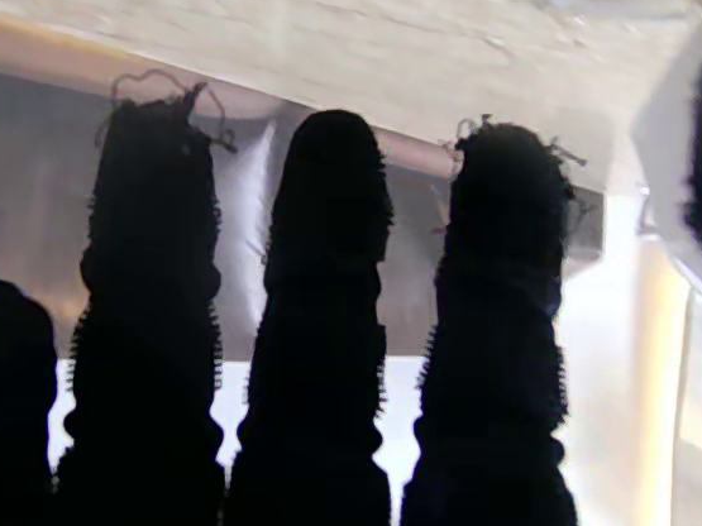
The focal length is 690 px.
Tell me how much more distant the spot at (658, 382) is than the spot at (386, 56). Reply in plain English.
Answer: The depth offset of the spot at (658, 382) relative to the spot at (386, 56) is 681 mm.
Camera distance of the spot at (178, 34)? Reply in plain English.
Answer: The spot at (178, 34) sits 426 mm from the camera.
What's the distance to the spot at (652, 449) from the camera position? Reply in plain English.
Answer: The spot at (652, 449) sits 1099 mm from the camera.
